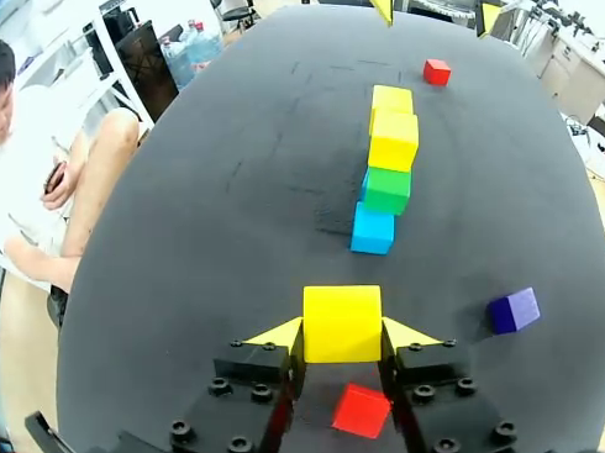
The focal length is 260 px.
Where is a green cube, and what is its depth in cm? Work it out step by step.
Pixel: (385, 187)
Endpoints: (364, 188), (409, 194)
Size in the image = √((409 − 364)² + (194 − 188)²) = 45 px
Physical size ≈ 3.1 cm
Depth = focal length × physical size / size in the image = 260 × 3.1 / 45 = 17.9 cm
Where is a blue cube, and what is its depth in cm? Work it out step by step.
Pixel: (374, 228)
Endpoints: (353, 226), (394, 232)
Size in the image = √((394 − 353)² + (232 − 226)²) = 41 px
Physical size ≈ 3.1 cm
Depth = focal length × physical size / size in the image = 260 × 3.1 / 41 = 19.7 cm
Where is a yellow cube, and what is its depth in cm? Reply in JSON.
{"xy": [342, 316], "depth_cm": 9.9}
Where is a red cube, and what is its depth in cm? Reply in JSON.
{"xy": [363, 407], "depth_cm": 13.6}
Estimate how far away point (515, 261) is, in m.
0.213
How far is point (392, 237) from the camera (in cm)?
19.1
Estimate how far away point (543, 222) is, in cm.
23.5
